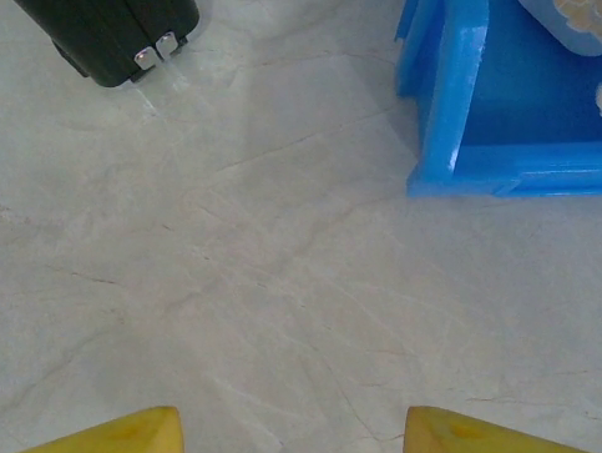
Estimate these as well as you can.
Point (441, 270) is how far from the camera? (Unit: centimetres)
That's 25.2 cm.
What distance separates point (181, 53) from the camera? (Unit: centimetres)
That's 27.2 cm.
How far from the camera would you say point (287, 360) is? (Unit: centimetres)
About 24.6 cm from the camera.
